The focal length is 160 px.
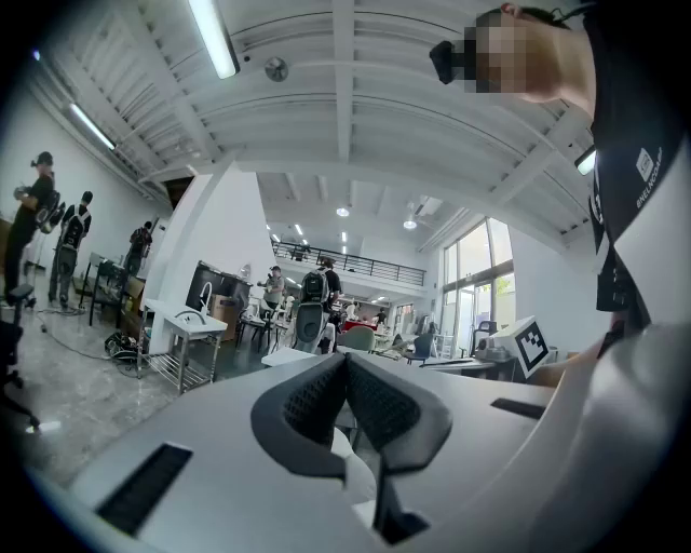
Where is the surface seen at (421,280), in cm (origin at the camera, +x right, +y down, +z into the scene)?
(333.5, 34.7, 667.7)

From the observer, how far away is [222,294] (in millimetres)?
2461

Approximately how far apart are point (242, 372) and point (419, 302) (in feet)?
22.376

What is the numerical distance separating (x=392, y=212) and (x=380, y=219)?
2.380 ft

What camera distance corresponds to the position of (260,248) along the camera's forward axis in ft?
14.226

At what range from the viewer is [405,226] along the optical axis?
251.96 inches

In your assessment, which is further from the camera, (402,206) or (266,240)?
(402,206)

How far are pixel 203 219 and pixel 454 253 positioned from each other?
24.607 feet

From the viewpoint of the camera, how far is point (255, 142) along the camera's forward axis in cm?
158.0

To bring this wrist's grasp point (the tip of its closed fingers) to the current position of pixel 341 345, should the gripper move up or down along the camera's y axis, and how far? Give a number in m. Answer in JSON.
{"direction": "down", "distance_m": 0.796}

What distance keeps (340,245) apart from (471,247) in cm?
524.1

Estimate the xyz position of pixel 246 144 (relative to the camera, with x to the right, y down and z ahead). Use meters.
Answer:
(-1.315, -1.713, 1.617)

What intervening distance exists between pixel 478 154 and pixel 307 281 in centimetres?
243.5

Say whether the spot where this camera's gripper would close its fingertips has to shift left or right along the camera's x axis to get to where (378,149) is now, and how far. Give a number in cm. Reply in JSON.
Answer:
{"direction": "right", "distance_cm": 35.9}

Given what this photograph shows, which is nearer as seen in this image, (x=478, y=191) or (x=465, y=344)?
(x=478, y=191)

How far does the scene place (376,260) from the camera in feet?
22.045

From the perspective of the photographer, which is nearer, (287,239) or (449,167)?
(449,167)

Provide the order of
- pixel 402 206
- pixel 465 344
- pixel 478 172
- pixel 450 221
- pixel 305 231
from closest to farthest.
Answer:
pixel 478 172
pixel 465 344
pixel 450 221
pixel 402 206
pixel 305 231

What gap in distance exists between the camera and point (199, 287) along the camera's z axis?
1.769 metres

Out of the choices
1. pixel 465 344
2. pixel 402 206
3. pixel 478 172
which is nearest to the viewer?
pixel 478 172

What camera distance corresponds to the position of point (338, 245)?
725.7 centimetres

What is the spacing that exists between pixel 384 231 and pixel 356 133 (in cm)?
586.1

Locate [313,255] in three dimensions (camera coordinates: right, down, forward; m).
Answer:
(-1.426, -0.764, 7.150)

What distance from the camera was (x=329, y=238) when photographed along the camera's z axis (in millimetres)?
7283

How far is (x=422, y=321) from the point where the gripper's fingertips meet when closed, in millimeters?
6657

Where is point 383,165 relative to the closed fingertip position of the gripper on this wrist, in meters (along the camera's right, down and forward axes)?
(0.407, -1.208, 1.429)

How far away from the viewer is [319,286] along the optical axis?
6.091ft
